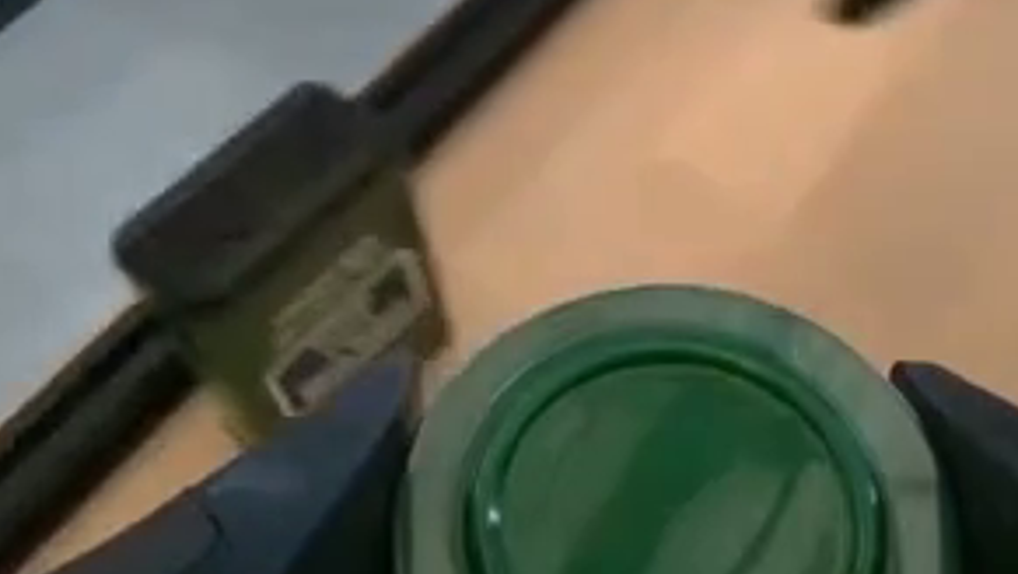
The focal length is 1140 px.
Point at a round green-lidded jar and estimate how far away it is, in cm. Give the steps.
Location: (673, 533)
Edge pixels: (400, 564), (949, 557)
Size in pixels = √((949 − 400)² + (564 − 557)²) = 549 px
Physical size ≈ 4.2 cm
Distance = focal length × physical size / size in pixels = 1140 × 4.2 / 549 = 8.7 cm
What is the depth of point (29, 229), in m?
1.396
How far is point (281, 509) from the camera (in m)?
0.073
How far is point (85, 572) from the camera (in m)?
0.065
